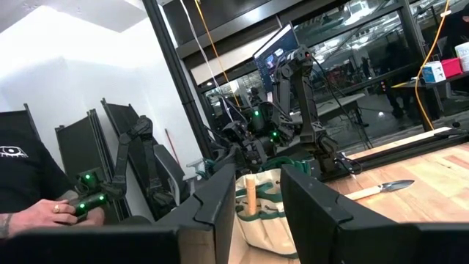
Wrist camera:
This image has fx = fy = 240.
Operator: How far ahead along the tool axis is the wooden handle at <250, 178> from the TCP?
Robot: Roughly 31.7 centimetres ahead of the tips.
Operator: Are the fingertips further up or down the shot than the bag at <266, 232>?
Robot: In the shot, the fingertips appear further up.
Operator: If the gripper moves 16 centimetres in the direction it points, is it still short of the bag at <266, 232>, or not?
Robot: yep
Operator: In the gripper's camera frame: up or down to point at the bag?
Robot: Down, in the camera frame.
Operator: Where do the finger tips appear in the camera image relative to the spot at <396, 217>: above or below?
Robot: The finger tips appear above the spot at <396, 217> in the camera image.
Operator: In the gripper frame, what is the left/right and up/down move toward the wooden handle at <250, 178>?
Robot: Go 1.1 centimetres right and 19.7 centimetres down.
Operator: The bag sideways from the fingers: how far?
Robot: From here, 4.2 centimetres right.
